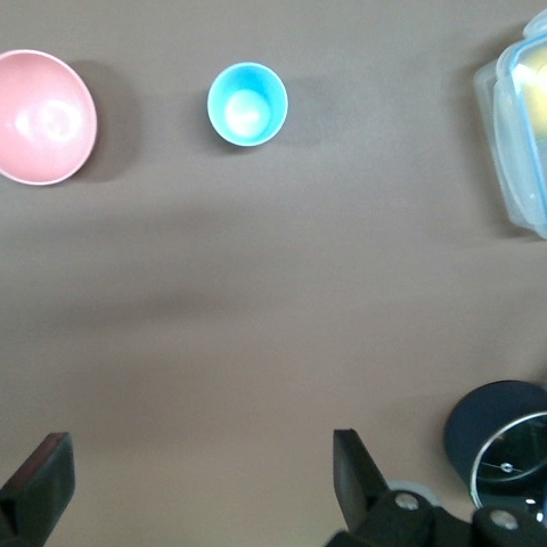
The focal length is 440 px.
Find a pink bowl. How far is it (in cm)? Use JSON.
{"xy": [32, 116], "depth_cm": 50.4}
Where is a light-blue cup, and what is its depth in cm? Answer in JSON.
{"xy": [247, 96], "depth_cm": 49.5}
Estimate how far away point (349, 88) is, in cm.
49.1
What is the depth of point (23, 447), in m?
0.62
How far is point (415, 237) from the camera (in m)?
0.53
